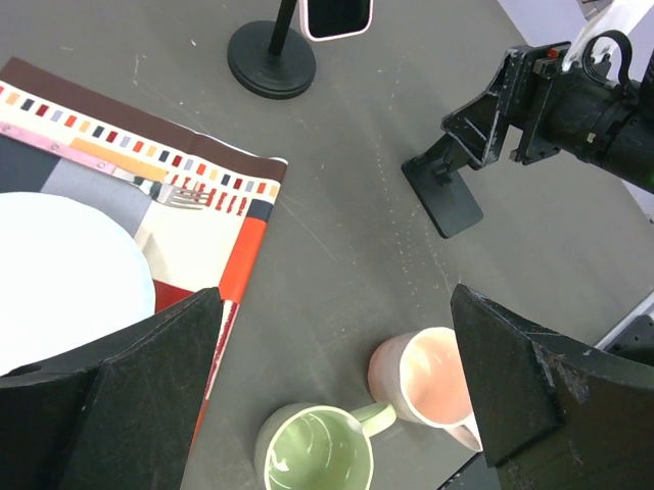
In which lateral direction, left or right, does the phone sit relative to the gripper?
Left
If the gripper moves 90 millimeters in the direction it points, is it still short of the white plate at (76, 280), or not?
Yes
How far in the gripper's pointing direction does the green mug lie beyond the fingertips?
17 millimeters
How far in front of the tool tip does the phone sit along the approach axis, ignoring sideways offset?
312 millimeters
